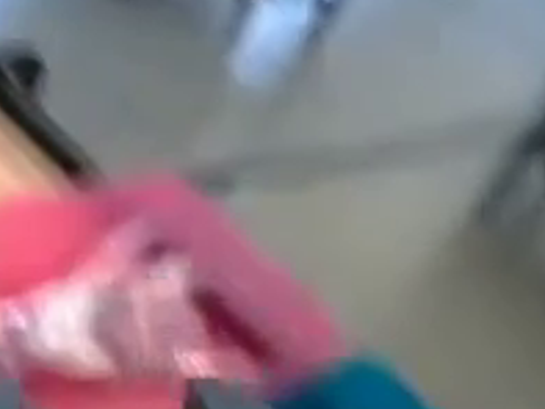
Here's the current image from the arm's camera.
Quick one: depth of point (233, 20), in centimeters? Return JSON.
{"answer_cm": 363.3}
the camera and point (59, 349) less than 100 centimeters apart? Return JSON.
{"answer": true}
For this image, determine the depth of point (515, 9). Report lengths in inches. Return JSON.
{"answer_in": 194.4}
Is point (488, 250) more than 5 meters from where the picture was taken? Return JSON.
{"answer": false}
